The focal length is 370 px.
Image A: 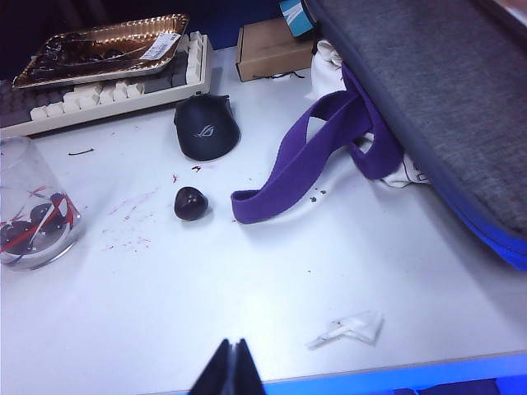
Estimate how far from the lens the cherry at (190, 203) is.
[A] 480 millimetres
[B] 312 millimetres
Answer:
B
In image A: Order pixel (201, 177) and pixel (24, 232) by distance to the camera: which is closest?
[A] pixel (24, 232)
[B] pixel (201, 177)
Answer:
A
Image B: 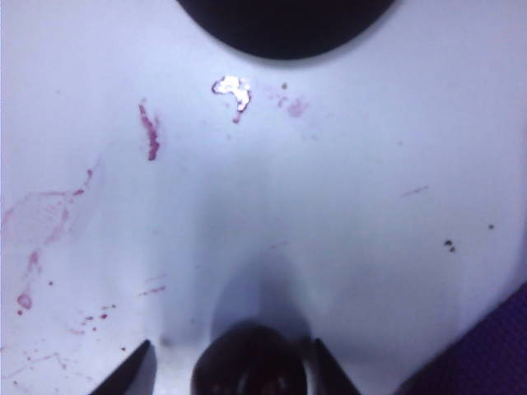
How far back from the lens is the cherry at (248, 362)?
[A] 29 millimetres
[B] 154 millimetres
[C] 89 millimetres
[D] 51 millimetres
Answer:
C
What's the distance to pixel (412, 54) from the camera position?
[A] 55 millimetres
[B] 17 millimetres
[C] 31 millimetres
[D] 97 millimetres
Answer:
D
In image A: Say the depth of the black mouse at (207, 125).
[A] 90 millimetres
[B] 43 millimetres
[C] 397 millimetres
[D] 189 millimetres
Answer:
C
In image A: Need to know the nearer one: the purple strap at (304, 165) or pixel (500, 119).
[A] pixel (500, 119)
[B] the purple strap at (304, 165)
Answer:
A
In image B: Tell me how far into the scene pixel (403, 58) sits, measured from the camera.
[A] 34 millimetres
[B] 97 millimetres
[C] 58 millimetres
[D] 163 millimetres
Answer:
B
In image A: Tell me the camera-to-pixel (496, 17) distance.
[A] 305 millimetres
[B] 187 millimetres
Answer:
A
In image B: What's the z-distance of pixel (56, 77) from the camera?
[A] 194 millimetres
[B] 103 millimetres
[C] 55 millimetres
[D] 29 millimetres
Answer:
B
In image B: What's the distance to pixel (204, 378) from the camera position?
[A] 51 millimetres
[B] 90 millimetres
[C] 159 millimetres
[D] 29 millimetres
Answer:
B
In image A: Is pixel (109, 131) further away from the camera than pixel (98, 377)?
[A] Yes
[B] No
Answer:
A
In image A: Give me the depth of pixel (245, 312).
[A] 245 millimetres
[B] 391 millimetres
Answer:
A
